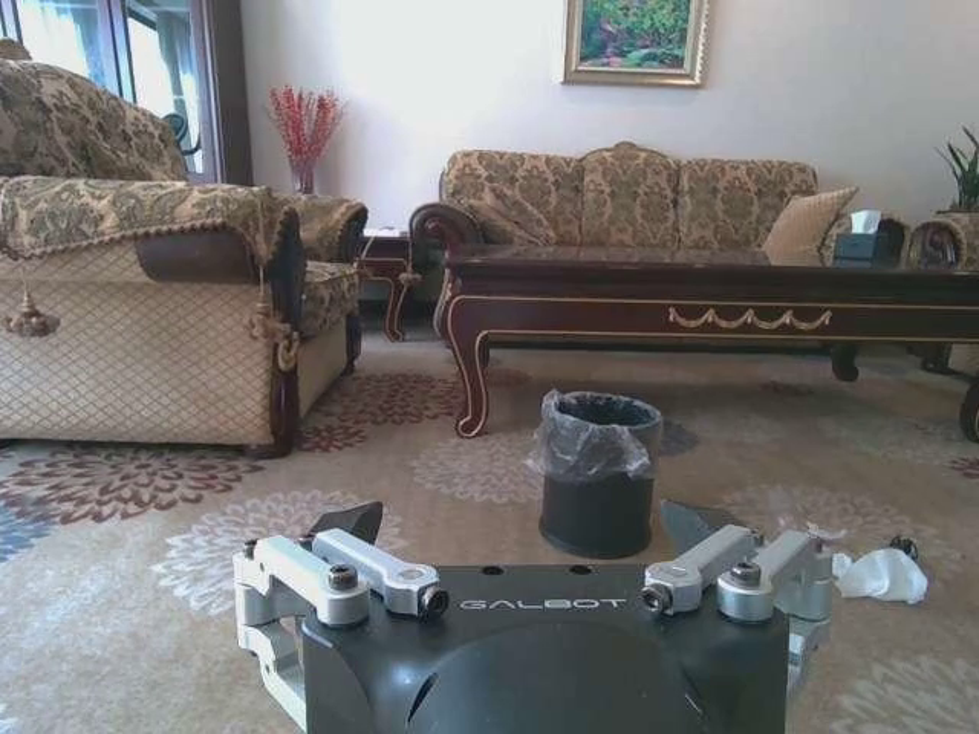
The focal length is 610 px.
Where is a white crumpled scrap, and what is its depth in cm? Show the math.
Pixel: (883, 575)
Edge pixels: (878, 599), (882, 547)
Size in the image = sqrt((882 - 878)^2 + (599 - 547)^2) = 52 px
Real size: about 9.0 cm
Distance from the camera = focal length * real size / size in the image = 610 * 9.0 / 52 = 105.6 cm
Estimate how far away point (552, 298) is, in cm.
162.4
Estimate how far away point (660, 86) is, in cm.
340.0
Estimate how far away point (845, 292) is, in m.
1.629
